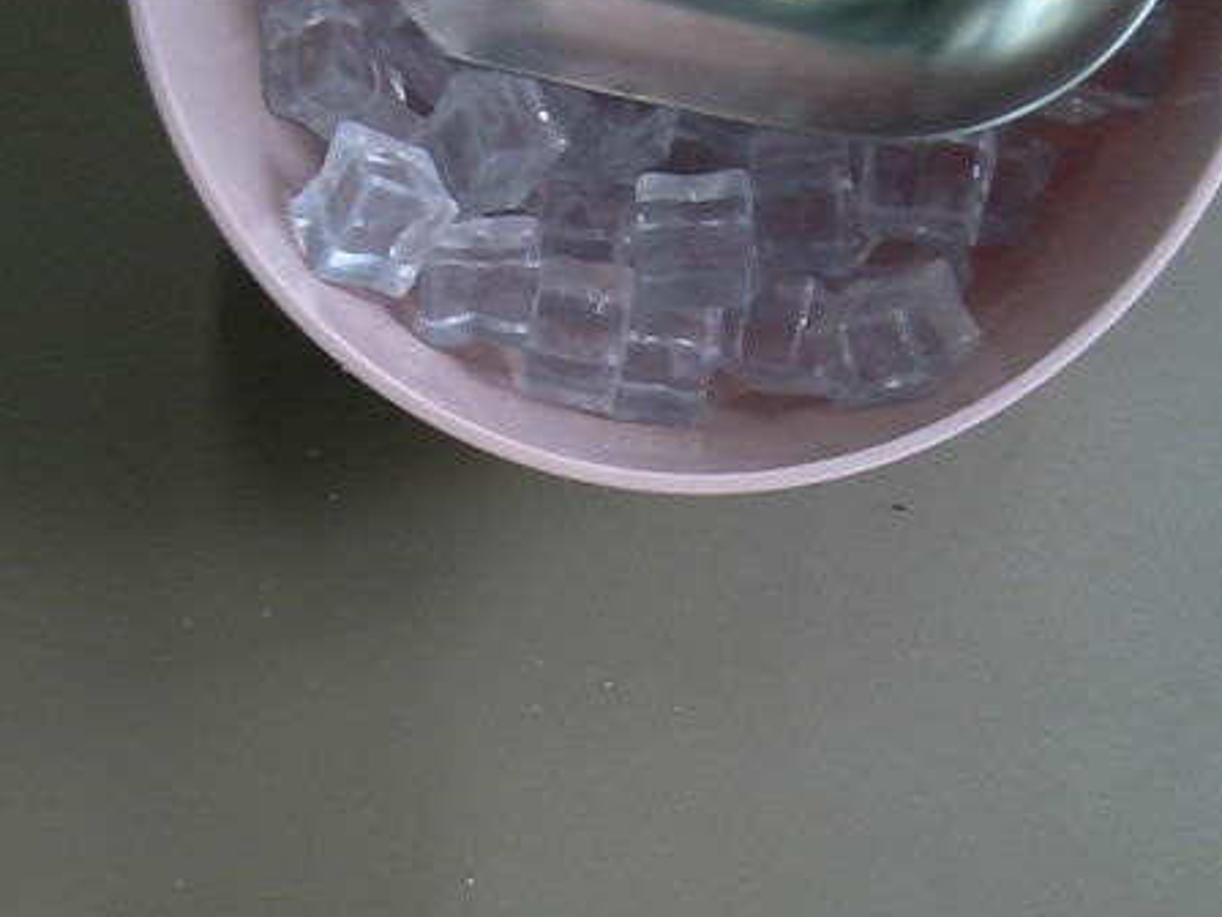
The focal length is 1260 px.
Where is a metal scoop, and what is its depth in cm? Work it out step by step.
Position in the image: (852, 58)
Edges: (473, 60), (1103, 60)
Span in pixels = 1103 - 473 = 630 px
True span ≈ 11.5 cm
Distance from the camera = focal length · true span / span in pixels = 1260 · 11.5 / 630 = 23.0 cm
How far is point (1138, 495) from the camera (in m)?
0.319
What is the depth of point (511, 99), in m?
0.248
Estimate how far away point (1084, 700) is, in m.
0.324
